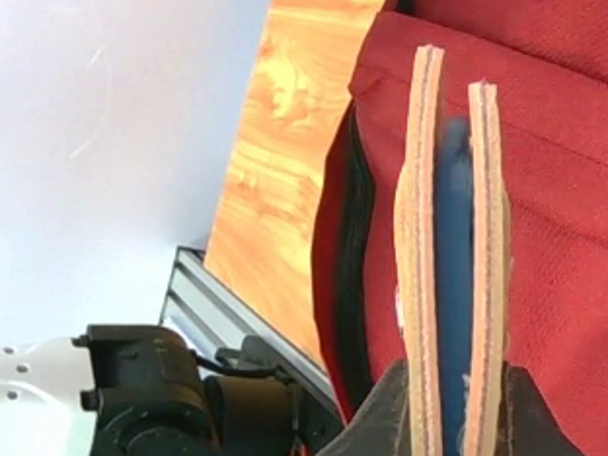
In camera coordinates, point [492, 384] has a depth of 102 mm.
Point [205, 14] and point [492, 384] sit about 732 mm from each other.
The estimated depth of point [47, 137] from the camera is 775 mm.
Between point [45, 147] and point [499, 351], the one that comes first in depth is point [499, 351].
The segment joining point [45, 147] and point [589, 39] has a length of 589 mm.
